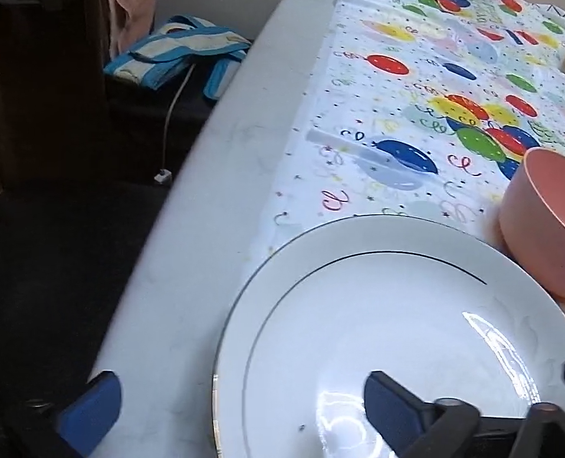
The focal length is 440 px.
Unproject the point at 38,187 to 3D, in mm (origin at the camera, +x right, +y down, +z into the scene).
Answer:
(-405, -78, 658)

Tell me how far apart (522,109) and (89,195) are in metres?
0.637

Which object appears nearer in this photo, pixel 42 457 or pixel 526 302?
pixel 42 457

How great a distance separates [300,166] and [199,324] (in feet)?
0.448

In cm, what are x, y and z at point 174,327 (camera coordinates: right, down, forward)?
(-5.0, 4.6, 19.7)

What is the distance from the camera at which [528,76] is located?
1.840 feet

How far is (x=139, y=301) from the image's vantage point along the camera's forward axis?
203 mm

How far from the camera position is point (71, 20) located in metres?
2.040

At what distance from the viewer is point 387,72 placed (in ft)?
1.423

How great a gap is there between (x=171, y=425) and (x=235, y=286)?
3.08 inches

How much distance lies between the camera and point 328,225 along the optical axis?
0.211 m

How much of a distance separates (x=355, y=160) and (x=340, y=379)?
171 millimetres

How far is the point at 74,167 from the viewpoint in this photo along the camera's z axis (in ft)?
4.148

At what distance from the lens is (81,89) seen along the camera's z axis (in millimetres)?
1584

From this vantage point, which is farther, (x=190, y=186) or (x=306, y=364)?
(x=190, y=186)

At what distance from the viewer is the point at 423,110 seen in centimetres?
38.8

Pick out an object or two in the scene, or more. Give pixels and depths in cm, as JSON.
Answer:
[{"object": "large white plate", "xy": [396, 328], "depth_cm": 21.1}]

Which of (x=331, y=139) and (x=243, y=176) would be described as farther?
(x=331, y=139)
